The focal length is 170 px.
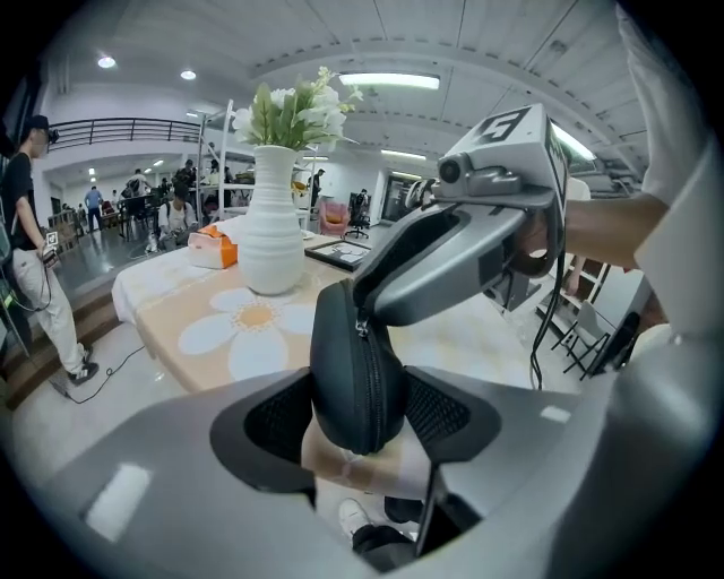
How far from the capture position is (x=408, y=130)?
9.702 feet

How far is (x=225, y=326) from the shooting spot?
0.179 meters

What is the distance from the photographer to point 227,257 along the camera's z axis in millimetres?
301

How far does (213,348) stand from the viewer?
0.483ft

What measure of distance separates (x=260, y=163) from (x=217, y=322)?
0.217 m

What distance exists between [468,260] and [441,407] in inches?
2.97

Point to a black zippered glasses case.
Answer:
(355, 374)

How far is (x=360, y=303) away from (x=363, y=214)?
4.897 metres

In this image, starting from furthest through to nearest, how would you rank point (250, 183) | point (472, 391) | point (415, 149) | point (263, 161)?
point (415, 149) → point (250, 183) → point (263, 161) → point (472, 391)

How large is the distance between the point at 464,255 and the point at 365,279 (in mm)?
61

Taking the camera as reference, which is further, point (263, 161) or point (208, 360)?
point (263, 161)

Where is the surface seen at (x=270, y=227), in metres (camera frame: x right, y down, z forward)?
(-0.118, -0.081, 0.215)

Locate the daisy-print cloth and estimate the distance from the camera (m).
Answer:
(226, 329), 0.175 m

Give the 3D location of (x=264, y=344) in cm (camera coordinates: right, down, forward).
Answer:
(-10.3, 6.6, 17.2)

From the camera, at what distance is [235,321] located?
7.45 inches

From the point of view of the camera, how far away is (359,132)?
3.504 metres

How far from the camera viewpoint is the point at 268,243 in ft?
0.713

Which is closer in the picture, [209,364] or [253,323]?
[209,364]

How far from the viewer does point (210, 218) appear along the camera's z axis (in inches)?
65.20
